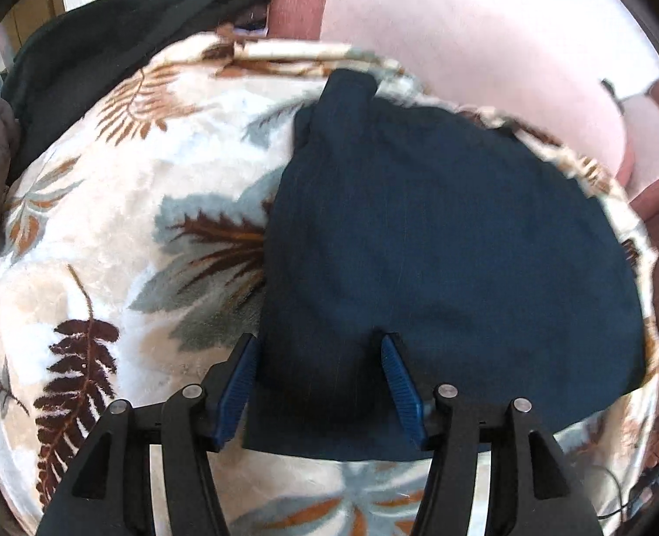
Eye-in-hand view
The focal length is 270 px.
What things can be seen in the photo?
Dark cloth, patterned fabric, pink cushions, gripper jaws

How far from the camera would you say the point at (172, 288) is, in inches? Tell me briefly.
Looks like 4.9 in.

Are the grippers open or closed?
Open

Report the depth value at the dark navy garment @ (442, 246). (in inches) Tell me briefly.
Maybe 5.5 in.

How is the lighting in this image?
The scene is brightly lit, with a very bright area near the top right.

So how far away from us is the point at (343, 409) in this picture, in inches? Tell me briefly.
Approximately 4.3 in.

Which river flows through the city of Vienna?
The Danube

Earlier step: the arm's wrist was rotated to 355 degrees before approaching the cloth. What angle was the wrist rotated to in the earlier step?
355 degrees

